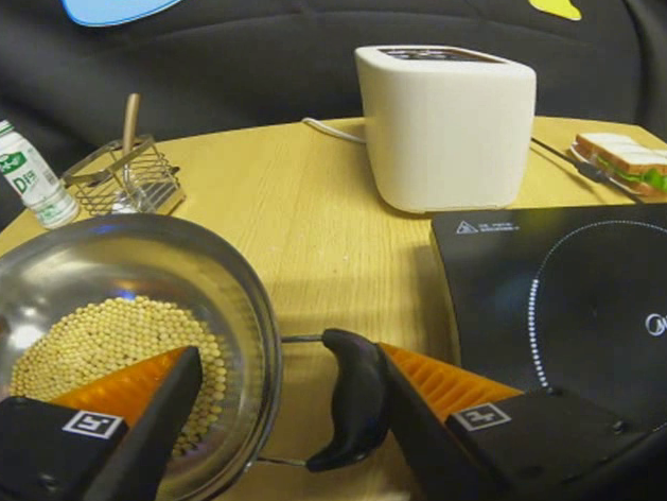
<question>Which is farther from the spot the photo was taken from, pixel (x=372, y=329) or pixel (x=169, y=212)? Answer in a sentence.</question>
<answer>I think pixel (x=169, y=212).</answer>
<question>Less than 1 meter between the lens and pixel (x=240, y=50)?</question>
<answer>yes</answer>
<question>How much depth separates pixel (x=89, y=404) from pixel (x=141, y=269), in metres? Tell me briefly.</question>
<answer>0.131 meters farther.</answer>
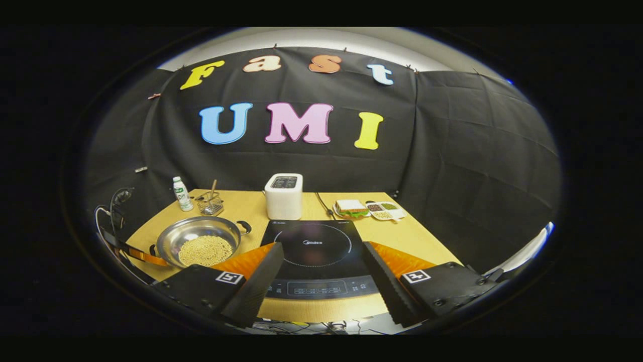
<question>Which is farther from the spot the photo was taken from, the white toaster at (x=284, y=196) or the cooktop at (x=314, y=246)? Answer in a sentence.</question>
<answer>I think the white toaster.</answer>
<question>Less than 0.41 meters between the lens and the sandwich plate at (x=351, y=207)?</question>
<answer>no</answer>
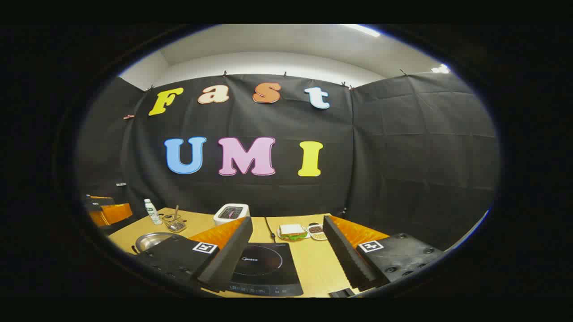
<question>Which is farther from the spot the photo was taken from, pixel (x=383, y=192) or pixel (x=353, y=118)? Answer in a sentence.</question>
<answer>I think pixel (x=353, y=118).</answer>
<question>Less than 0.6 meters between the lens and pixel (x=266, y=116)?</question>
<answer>no</answer>
